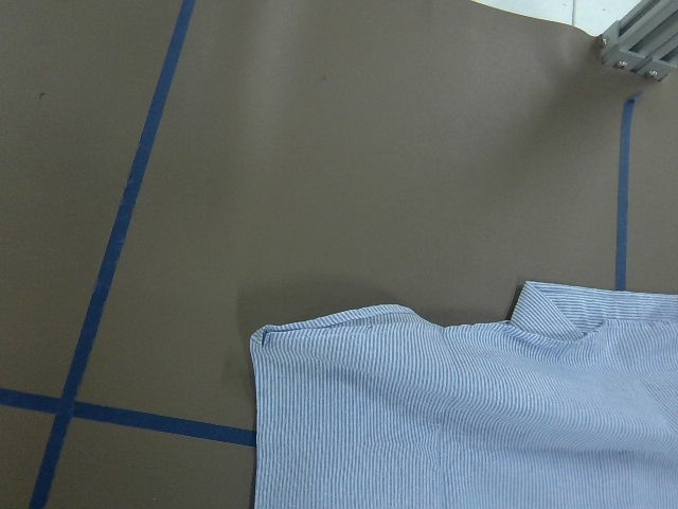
Q: If I'm looking through this camera, how far away is pixel x=114, y=352? Report lengths in mm. Format: JSON
A: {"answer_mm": 331}
Q: How far away does pixel x=272, y=431 sit from the point where this was shot? Report lengths in mm. Format: JSON
A: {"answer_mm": 338}
Q: Pick the nearer of pixel x=42, y=263 and pixel x=469, y=47. Format: JSON
A: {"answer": "pixel x=42, y=263"}
Q: What's the distance from my viewpoint to pixel x=64, y=92? Report lengths in mm. Format: JSON
A: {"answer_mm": 363}
